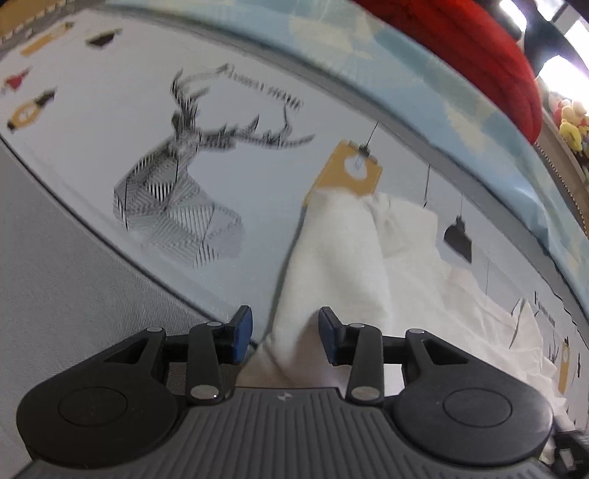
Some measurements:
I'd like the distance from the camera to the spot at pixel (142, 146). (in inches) 8.8 inches
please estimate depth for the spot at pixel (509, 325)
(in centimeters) 28.5 centimeters
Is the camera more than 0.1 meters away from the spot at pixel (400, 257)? Yes
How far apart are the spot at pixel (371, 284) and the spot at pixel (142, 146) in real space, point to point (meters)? 0.236 meters
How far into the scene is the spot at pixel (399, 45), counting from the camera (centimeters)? 39.2 centimeters
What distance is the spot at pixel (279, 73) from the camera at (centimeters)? 32.2 centimeters
